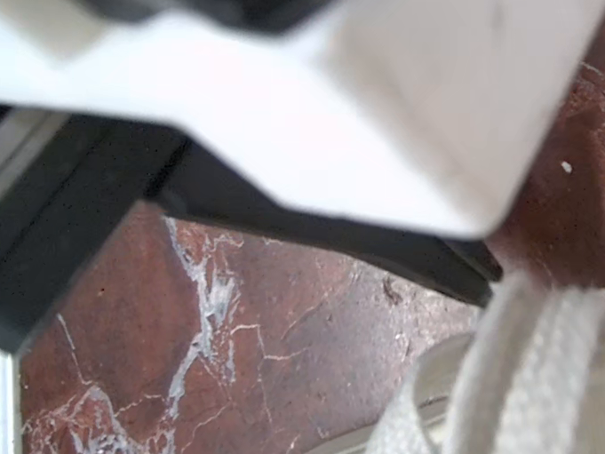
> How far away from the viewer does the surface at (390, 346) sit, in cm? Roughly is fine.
approximately 19 centimeters
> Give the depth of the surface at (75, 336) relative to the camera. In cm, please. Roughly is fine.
approximately 28 centimeters
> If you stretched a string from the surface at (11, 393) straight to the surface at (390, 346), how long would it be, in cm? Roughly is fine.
approximately 18 centimeters
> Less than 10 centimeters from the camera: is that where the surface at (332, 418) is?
no
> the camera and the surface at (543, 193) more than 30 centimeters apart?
no
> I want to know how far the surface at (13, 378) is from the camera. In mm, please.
approximately 302 millimeters
